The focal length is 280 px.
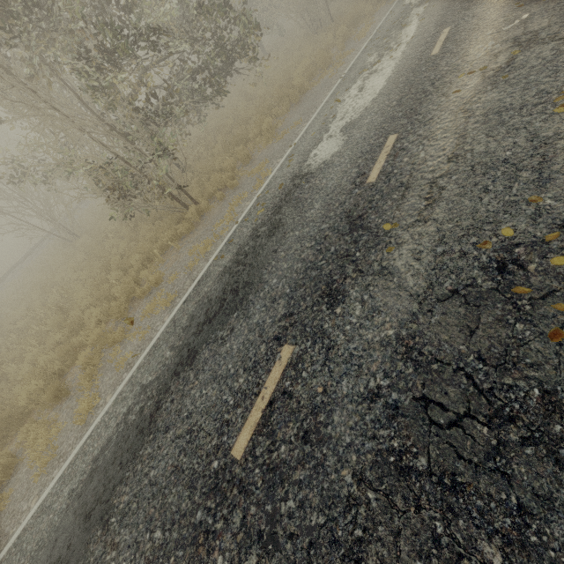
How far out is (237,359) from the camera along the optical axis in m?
4.37

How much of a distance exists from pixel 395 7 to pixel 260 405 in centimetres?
1737

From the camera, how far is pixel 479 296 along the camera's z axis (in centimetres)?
308

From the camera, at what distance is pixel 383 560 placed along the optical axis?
2.23 metres

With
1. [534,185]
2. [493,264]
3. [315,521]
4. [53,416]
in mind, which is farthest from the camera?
[53,416]

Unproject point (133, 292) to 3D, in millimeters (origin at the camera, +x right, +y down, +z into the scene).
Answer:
(-4500, 307, 8547)

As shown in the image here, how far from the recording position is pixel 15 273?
23.7m

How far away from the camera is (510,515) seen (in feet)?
6.73

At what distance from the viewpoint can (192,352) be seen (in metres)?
5.09

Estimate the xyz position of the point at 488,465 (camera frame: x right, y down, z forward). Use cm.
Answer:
(166, 147, 226)

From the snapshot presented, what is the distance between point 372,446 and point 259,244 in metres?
4.42

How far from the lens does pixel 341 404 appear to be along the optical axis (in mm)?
3121

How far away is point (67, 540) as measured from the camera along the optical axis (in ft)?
13.1

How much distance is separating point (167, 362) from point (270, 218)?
12.5 feet

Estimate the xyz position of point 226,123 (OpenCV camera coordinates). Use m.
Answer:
(-3.04, -8.74, 15.58)

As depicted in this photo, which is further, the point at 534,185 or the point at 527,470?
the point at 534,185

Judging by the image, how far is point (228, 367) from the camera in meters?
4.36

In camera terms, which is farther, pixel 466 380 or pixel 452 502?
pixel 466 380

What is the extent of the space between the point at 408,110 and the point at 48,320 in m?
13.0

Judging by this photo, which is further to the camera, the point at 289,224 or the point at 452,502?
the point at 289,224

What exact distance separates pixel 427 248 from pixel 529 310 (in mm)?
1326

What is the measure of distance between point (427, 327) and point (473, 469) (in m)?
1.33

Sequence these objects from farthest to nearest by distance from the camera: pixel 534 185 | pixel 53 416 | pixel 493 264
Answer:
pixel 53 416 → pixel 534 185 → pixel 493 264
